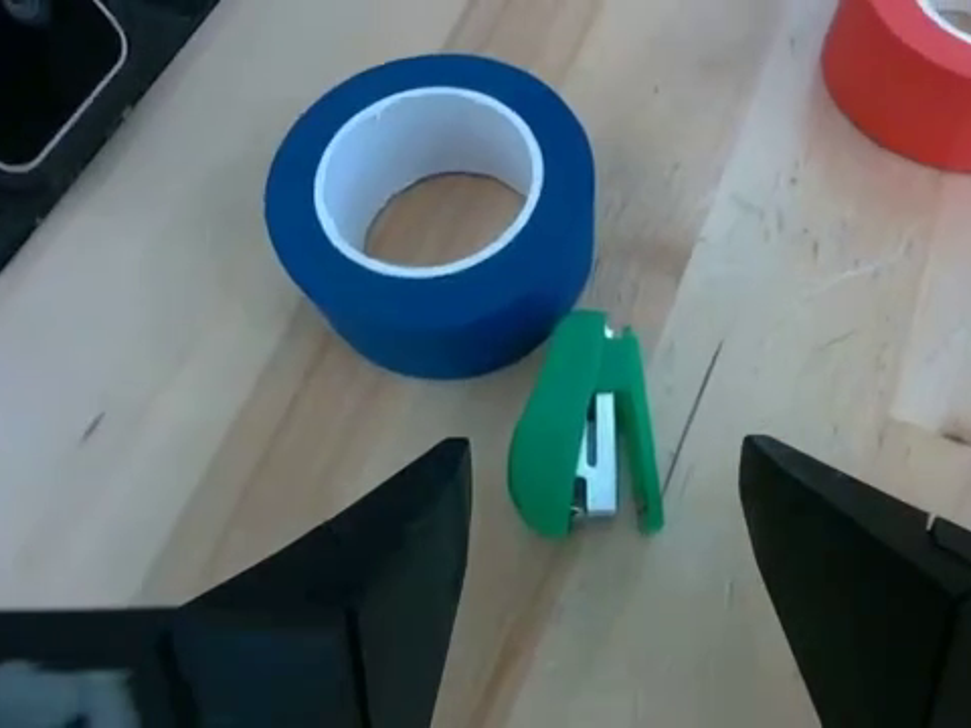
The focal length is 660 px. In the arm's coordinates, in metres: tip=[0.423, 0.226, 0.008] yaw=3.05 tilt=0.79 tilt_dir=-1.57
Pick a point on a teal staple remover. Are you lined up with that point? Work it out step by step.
Teal staple remover: pixel (587, 405)
Spot straight below the gripper: (623, 481)
Gap right in the image ≈ -0.006 m
Gap up in the image ≈ 0.012 m
Image right, in the arm's axes = (cos(yaw), sin(yaw)) = (cos(3.05), sin(3.05)) = (-0.996, 0.091)
Image up, in the arm's axes = (-sin(yaw), cos(yaw)) = (-0.091, -0.996)
Move = gap right × image right + gap up × image up = -0.006 × (-0.996, 0.091) + 0.012 × (-0.091, -0.996) = (0.005, -0.012) m
Goal = tip + move = (0.423, 0.226) + (0.005, -0.012) = (0.428, 0.214) m
Distance to move = √(0.005² + (-0.012)²) = 0.013 m
Lined up (within 0.02 m)? 0.013 < 0.02, so yes
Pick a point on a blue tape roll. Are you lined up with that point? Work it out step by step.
Blue tape roll: pixel (433, 114)
Spot straight below the gripper: (623, 481)
Gap right in the image ≈ -0.034 m
Gap up in the image ≈ 0.067 m
Image right, in the arm's axes = (cos(yaw), sin(yaw)) = (cos(3.05), sin(3.05)) = (-0.996, 0.091)
Image up, in the arm's axes = (-sin(yaw), cos(yaw)) = (-0.091, -0.996)
Move = gap right × image right + gap up × image up = -0.034 × (-0.996, 0.091) + 0.067 × (-0.091, -0.996) = (0.028, -0.070) m
Goal = tip + move = (0.423, 0.226) + (0.028, -0.070) = (0.451, 0.156) m
Distance to move = √(0.028² + (-0.070)²) = 0.075 m
Lined up (within 0.02 m)? 0.075 ≥ 0.02, so no
